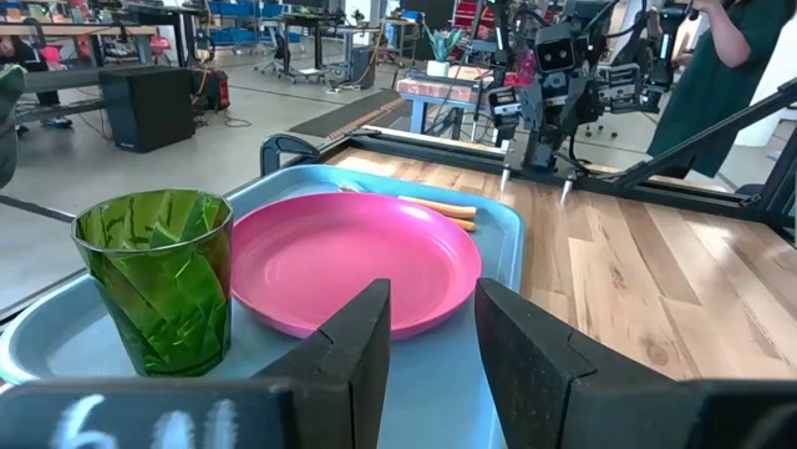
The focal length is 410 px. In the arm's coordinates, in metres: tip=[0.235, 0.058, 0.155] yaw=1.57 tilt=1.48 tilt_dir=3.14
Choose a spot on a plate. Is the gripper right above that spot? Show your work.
Plate: pixel (321, 242)
Where the gripper would land: below the picture
Gap right in the picture ≈ -0.089 m
Gap up in the picture ≈ 0.308 m
Picture right, in the arm's axes = (cos(yaw), sin(yaw)) = (cos(1.57), sin(1.57)) = (0.001, 1.000)
Picture up, in the arm's axes = (-sin(yaw), cos(yaw)) = (-1.000, 0.001)
Move = gap right × picture right + gap up × picture up = -0.089 × (0.001, 1.000) + 0.308 × (-1.000, 0.001) = (-0.308, -0.089) m
New position = tip + move = (0.235, 0.058) + (-0.308, -0.089) = (-0.073, -0.031) m
Length of the move = √((-0.308)² + (-0.089)²) = 0.321 m
Lined up (within 0.02 m)? 0.321 ≥ 0.02, so no
